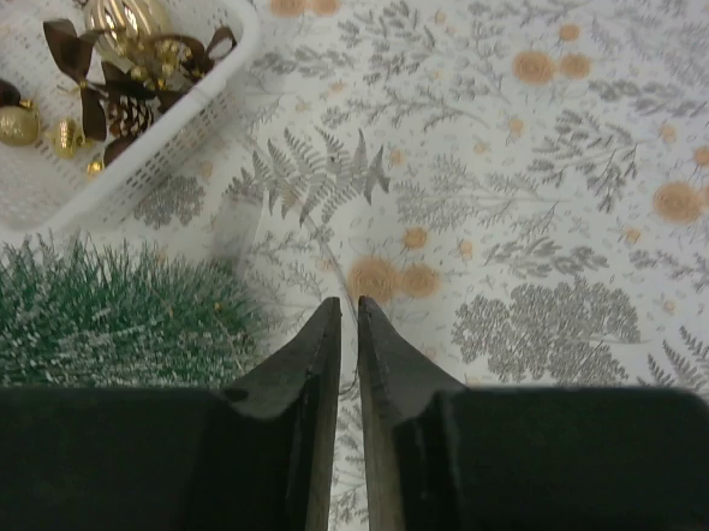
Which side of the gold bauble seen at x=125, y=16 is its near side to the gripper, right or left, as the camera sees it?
right
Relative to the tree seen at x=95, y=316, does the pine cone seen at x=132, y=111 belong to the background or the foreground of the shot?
the background
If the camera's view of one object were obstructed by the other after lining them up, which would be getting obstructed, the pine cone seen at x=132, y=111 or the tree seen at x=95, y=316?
the pine cone
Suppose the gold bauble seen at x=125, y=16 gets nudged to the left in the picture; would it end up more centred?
no
